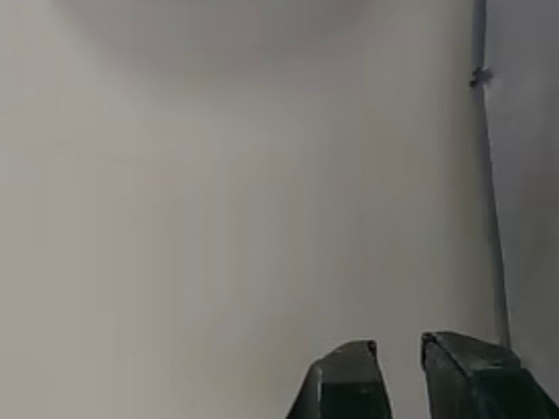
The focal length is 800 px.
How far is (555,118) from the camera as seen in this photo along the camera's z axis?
14.6 cm

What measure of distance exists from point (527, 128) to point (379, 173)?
35mm

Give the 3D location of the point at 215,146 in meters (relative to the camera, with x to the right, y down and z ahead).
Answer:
(-0.016, -0.016, 0.207)

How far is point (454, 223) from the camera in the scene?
0.161 m

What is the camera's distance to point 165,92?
0.721ft

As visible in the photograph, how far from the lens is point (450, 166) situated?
16.2 cm

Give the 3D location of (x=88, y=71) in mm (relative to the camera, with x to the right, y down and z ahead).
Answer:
(-56, -40, 244)

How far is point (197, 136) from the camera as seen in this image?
0.694 feet

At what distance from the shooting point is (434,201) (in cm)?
16.4

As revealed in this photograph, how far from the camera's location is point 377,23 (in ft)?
0.567

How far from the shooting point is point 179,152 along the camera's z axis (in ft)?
0.711

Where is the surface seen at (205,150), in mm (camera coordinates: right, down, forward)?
(-19, -15, 209)

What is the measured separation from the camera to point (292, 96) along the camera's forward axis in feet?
0.621
